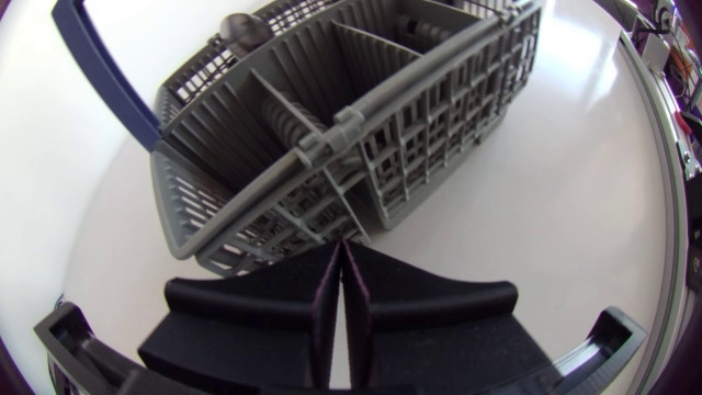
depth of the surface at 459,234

Approx. 151 millimetres

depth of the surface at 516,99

Approx. 186 millimetres

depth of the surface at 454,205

Approx. 161 millimetres

